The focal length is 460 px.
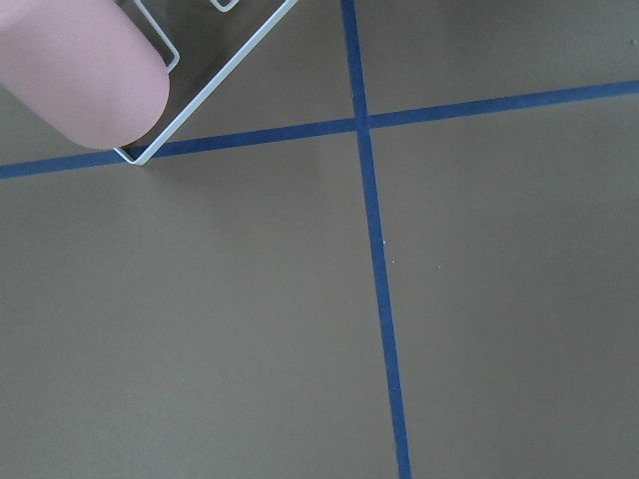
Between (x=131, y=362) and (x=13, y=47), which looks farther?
(x=131, y=362)

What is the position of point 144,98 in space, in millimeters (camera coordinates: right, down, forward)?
(-100, -82, 265)

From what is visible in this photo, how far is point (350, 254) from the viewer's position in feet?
1.156

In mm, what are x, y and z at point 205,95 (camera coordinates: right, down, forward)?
(-85, -109, 343)

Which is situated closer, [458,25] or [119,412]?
[458,25]

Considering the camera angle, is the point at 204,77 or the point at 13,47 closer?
the point at 13,47

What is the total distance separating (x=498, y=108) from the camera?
1.126 feet

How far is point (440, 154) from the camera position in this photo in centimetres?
34.6

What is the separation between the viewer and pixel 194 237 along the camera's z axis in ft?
1.158

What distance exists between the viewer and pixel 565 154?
0.345 m

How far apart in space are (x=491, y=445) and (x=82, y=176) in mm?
377

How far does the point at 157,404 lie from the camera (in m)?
0.362

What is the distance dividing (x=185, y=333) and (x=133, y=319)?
41 mm

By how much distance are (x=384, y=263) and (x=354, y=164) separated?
7.9cm

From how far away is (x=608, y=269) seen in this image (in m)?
0.350

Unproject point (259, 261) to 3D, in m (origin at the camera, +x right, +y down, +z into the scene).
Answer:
(-0.046, 0.015, 0.354)

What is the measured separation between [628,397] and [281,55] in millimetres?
372

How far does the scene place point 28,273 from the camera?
35.6cm

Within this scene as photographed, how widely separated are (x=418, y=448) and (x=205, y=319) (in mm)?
194

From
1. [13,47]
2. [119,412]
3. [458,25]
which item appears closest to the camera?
[13,47]

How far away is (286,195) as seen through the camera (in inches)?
13.77

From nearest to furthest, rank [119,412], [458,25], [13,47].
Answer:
1. [13,47]
2. [458,25]
3. [119,412]

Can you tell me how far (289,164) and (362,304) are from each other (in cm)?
12.1
